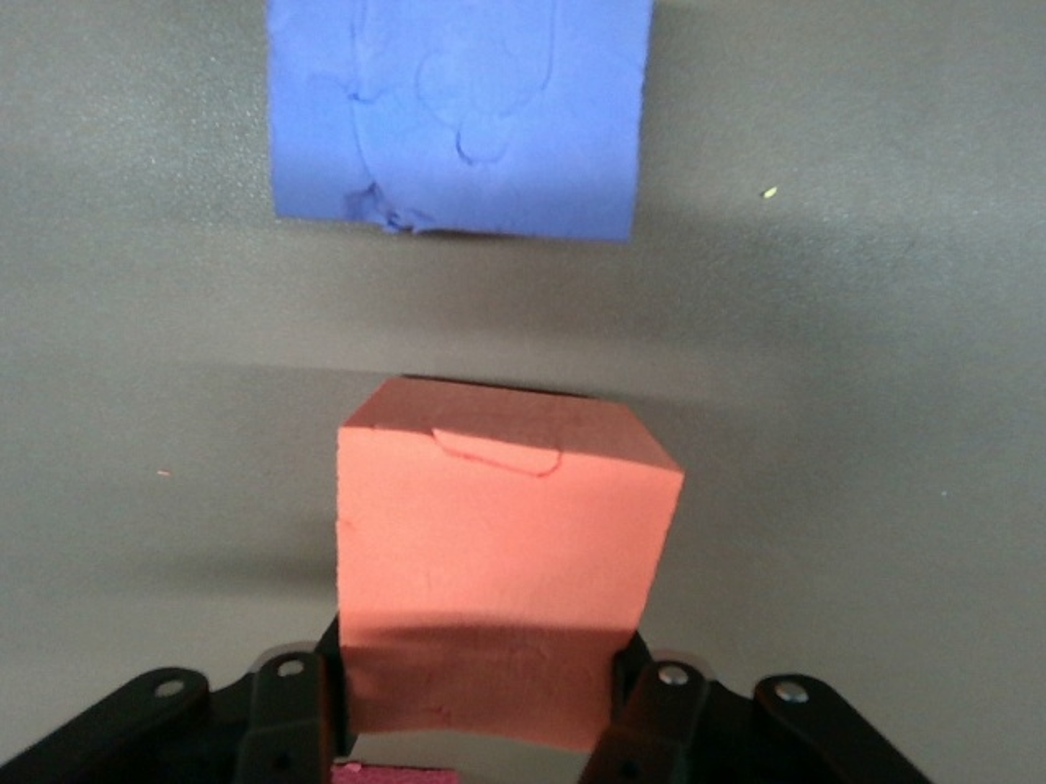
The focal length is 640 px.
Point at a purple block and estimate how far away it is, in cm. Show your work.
Location: (458, 111)
Opposite edges: (268, 120), (639, 120)
Size in the image = 639 - 268 = 371 px
True size ≈ 6.0 cm
Depth = focal length × true size / size in the image = 640 × 6.0 / 371 = 10.4 cm
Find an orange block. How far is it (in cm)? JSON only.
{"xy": [499, 564], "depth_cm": 12.1}
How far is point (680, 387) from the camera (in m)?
0.18
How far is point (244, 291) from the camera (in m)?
0.17
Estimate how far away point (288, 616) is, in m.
0.19
